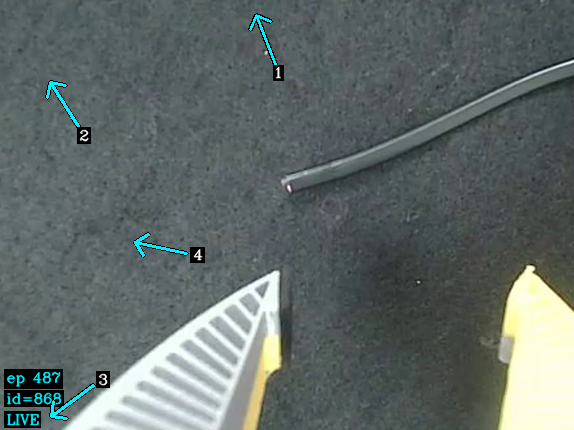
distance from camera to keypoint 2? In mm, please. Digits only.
153

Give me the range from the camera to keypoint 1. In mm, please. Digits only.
151

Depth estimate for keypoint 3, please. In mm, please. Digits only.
166

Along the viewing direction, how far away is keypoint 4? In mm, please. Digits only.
159

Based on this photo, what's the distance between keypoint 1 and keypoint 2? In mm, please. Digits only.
55

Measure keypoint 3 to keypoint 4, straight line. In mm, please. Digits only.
53

